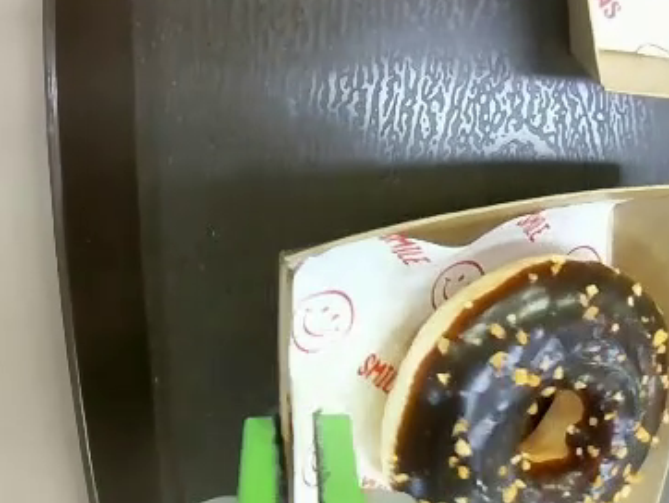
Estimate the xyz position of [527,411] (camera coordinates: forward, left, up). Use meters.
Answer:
(0.165, -0.050, -0.041)

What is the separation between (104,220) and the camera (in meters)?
0.183

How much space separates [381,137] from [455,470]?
0.096 metres

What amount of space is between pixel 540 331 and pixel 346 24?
10.0 centimetres

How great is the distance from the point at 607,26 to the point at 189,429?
0.185 m

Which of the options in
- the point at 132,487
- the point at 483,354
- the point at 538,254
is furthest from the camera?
the point at 132,487

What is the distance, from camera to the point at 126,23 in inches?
7.00

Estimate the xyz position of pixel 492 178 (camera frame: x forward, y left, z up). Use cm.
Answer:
(20.0, -4.8, 2.2)

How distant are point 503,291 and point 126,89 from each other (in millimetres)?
118

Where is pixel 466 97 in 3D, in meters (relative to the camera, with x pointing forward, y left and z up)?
(0.193, -0.039, 0.046)

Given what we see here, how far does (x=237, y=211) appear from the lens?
197 mm

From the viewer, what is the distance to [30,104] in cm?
18.5

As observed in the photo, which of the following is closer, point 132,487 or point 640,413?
point 640,413

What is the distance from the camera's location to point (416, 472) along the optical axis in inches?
6.52

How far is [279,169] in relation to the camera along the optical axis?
0.194 metres

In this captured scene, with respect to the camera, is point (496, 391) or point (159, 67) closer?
point (496, 391)

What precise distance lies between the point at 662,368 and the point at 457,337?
73 mm

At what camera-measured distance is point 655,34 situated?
0.601 ft

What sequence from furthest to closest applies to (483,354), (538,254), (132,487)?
(132,487), (538,254), (483,354)

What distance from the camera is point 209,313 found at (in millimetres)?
205

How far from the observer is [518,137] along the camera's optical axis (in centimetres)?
19.7

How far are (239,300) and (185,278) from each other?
18 millimetres

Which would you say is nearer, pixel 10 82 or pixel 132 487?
pixel 10 82
